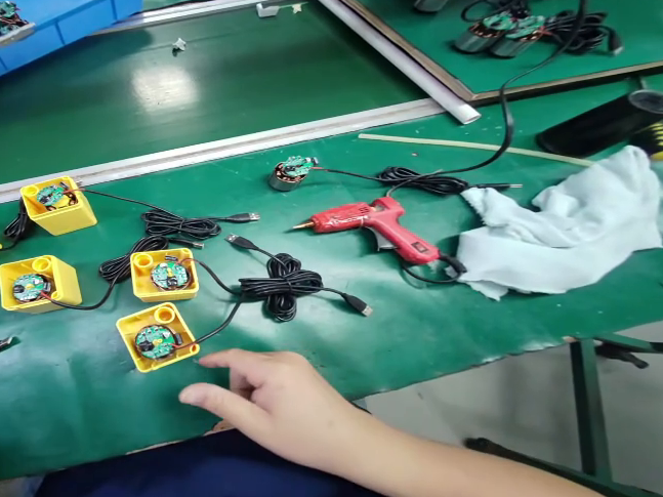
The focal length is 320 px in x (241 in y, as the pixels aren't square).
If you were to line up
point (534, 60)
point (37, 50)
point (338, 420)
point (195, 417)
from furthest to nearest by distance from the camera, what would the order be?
point (534, 60), point (37, 50), point (195, 417), point (338, 420)

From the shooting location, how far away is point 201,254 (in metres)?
0.377

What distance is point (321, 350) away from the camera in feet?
1.278

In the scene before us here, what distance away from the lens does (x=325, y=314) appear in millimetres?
406

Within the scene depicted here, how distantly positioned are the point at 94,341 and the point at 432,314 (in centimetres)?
36.4

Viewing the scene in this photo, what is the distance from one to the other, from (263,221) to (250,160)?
0.122 m

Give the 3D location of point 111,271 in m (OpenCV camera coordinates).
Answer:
(-0.226, 0.039, 0.310)

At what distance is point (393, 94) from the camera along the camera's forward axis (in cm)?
65.7

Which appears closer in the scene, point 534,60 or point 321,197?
point 321,197

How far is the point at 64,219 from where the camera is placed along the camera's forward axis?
0.274 meters

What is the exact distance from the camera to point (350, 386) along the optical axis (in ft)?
1.271

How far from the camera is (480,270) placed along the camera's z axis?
0.466 metres

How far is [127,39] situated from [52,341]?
0.697 m

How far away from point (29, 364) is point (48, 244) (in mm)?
183

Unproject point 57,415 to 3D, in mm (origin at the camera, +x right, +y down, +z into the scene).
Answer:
(-244, 225, 252)

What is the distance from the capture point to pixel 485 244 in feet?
1.571

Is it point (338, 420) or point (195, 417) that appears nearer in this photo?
point (338, 420)

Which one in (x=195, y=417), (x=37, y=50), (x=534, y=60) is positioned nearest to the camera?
(x=195, y=417)

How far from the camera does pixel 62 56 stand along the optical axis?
42.0 cm

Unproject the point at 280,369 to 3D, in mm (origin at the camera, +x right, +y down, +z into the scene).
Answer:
(-36, 120, 266)

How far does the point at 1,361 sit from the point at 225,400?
24.8 cm

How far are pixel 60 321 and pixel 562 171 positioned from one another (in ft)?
2.242
